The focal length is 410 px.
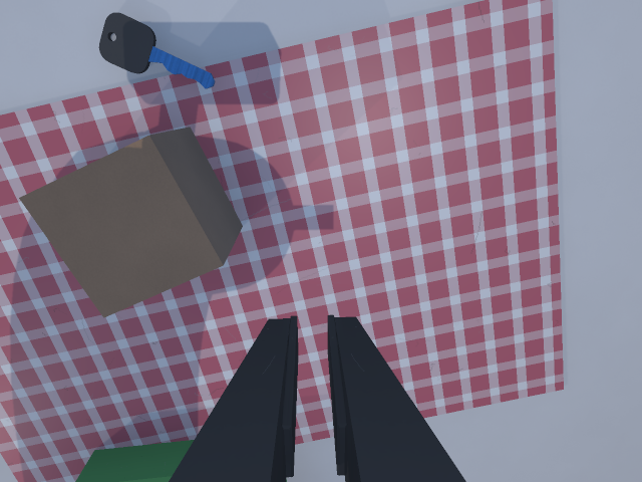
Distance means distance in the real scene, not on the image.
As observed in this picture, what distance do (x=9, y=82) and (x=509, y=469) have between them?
39.8cm

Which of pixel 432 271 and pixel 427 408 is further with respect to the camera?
pixel 427 408

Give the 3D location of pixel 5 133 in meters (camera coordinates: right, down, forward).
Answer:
(-0.163, -0.056, 0.210)

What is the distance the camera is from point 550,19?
0.667ft

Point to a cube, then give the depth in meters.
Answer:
(138,220), 0.167 meters

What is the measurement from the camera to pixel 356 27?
203 millimetres

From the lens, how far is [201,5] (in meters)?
0.197

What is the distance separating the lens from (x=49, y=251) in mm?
231

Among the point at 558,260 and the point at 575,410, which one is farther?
the point at 575,410

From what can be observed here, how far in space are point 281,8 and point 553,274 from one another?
215 mm

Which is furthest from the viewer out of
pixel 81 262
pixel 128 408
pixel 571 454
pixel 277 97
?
pixel 571 454

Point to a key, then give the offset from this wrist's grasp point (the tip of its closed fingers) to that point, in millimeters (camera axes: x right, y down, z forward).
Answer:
(142, 49), offset (-84, -118, 84)

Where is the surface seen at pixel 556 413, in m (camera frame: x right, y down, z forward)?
(0.165, 0.121, 0.286)

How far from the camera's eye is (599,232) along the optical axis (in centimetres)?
24.4

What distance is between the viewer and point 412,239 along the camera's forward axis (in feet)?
0.780

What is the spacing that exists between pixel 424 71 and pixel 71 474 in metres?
0.344

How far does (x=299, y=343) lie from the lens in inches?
10.12

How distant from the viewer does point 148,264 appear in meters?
0.173

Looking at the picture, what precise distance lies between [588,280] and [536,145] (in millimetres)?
96
